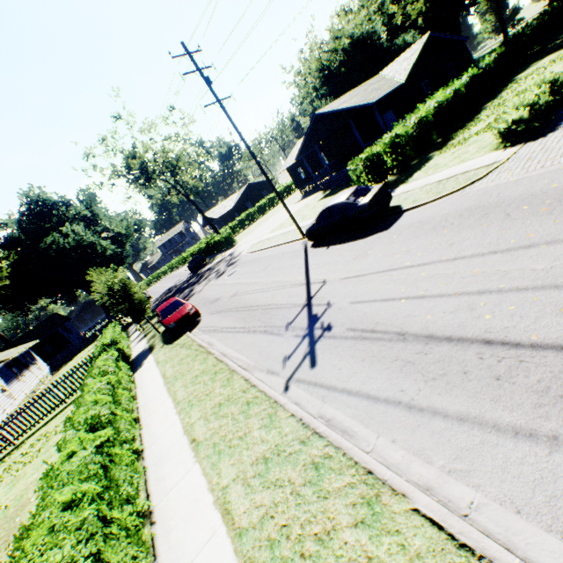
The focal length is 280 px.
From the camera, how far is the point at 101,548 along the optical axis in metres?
3.79

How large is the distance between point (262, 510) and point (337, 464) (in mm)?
1328

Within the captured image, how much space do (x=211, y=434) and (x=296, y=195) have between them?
4481 cm

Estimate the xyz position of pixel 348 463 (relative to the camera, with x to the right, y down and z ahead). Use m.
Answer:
(0.96, 2.60, 4.03)

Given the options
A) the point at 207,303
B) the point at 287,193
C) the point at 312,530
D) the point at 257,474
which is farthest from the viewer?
the point at 287,193

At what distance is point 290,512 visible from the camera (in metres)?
3.93

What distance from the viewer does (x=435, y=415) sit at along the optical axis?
3.99 meters

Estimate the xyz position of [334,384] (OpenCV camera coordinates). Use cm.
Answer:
(107, 207, 565)

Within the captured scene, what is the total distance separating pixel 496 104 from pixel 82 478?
26.0 meters

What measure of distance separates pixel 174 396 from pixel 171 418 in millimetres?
1192

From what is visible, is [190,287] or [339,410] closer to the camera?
[339,410]

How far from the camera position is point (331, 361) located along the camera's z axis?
6297mm

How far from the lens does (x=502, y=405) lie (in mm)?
3611

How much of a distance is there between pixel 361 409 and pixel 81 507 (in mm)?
4485

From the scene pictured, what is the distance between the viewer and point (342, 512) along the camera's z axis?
3.55 m

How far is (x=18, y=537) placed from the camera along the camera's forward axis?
166 inches

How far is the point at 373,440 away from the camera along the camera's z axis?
4230 mm

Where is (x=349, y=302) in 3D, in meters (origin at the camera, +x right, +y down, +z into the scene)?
(1.93, 0.59, 7.98)

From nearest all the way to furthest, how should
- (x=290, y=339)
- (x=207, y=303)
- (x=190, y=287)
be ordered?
(x=290, y=339) < (x=207, y=303) < (x=190, y=287)

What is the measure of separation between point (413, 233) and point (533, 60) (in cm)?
2757

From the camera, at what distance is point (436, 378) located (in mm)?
4453

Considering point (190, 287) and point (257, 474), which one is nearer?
point (257, 474)
